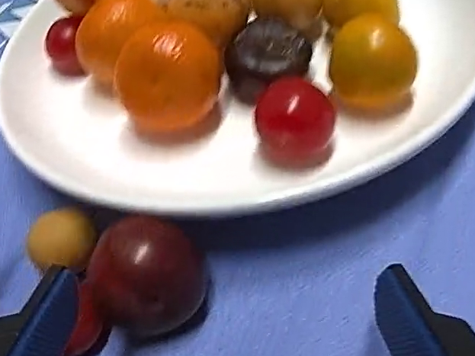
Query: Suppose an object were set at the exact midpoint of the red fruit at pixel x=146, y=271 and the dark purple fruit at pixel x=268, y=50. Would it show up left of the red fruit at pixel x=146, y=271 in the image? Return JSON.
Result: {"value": "no"}
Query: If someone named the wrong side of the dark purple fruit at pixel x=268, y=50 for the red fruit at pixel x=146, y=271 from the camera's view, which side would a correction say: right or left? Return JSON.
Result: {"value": "left"}
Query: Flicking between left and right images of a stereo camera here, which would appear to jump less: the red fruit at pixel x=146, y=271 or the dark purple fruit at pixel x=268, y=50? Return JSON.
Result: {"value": "the dark purple fruit"}
